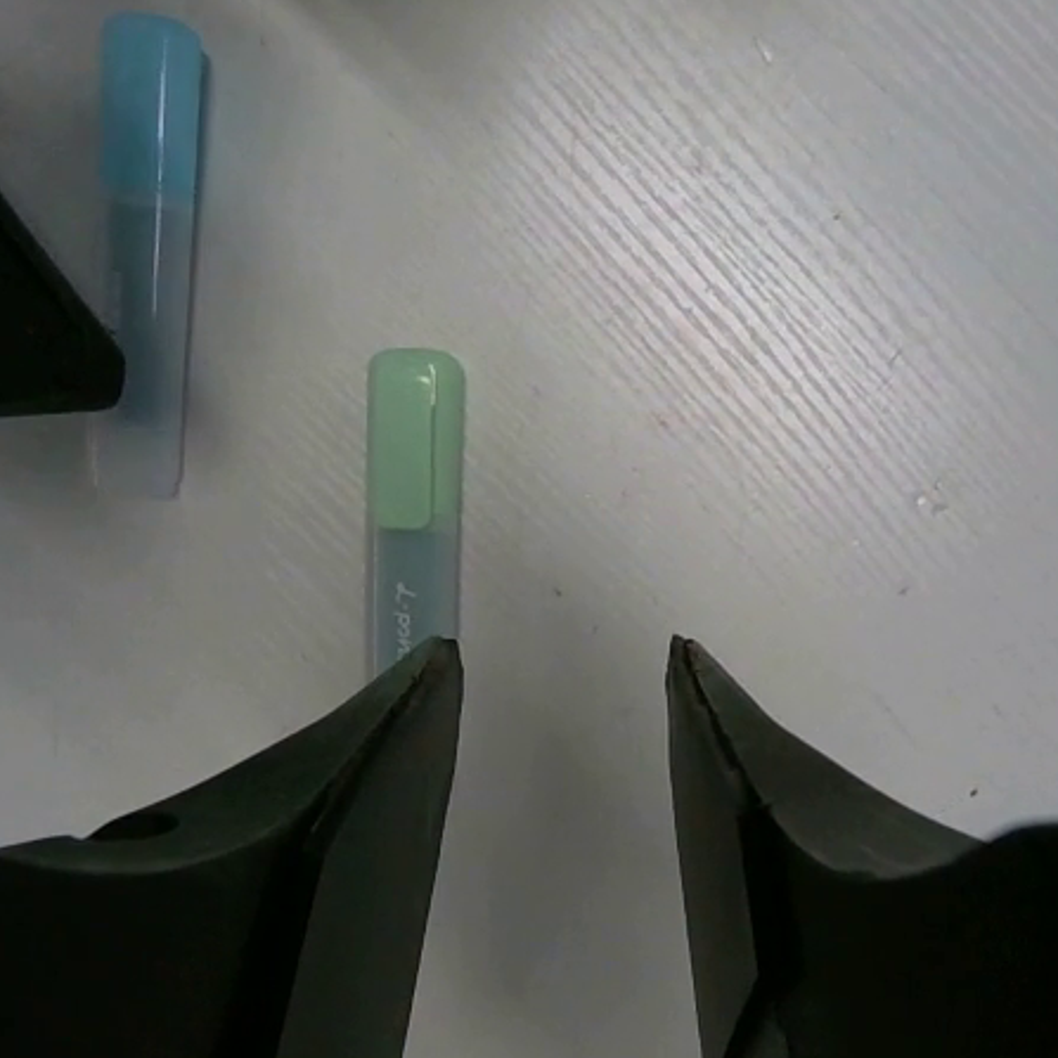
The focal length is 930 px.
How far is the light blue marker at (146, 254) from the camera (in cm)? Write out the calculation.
Actual size ≈ 2.0 cm
Endpoints: (107, 254), (192, 256)
Size in pixels = √((192 − 107)² + (256 − 254)²) = 85 px
Depth = focal length × actual size ÷ size in pixels = 930 × 2.0 ÷ 85 = 21.9 cm
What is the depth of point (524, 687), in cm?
25.0
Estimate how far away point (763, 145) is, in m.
0.232
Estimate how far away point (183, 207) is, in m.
0.232
